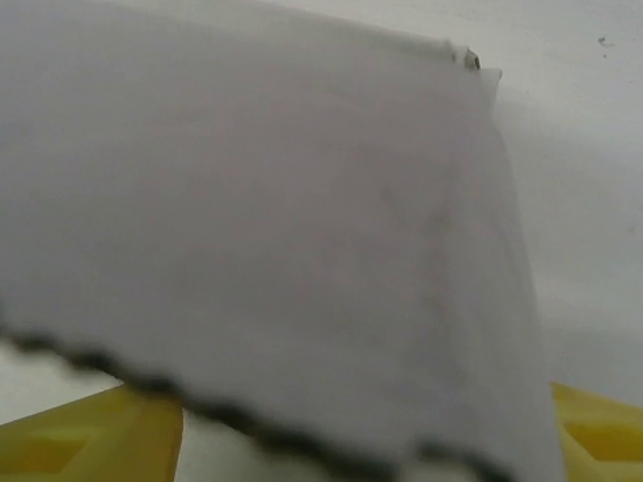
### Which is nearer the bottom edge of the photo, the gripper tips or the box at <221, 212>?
The gripper tips

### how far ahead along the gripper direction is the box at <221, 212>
1.7 inches

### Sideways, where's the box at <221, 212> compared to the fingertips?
Left by 1.0 inches

